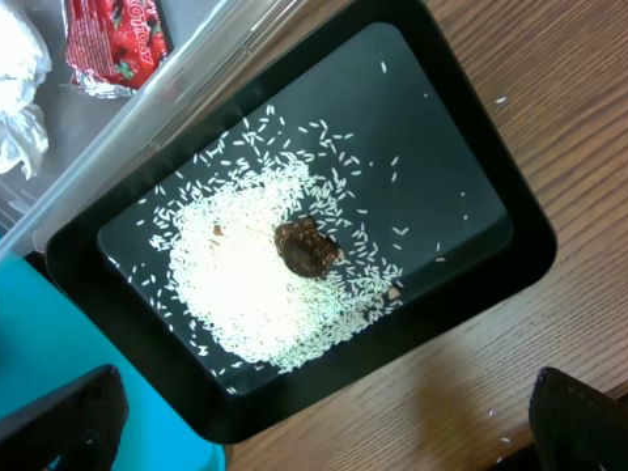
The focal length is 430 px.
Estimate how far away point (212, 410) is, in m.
0.319
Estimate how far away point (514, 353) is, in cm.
31.2
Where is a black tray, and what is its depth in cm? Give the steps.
Position in the image: (500, 242)
Edge pixels: (219, 107), (368, 371)
Span in the image = sqrt((368 - 219)^2 + (371 - 107)^2) = 303 px
True span: about 19.7 cm
Distance from the camera = focal length * true span / span in the image = 430 * 19.7 / 303 = 28.0 cm
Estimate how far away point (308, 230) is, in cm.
27.8
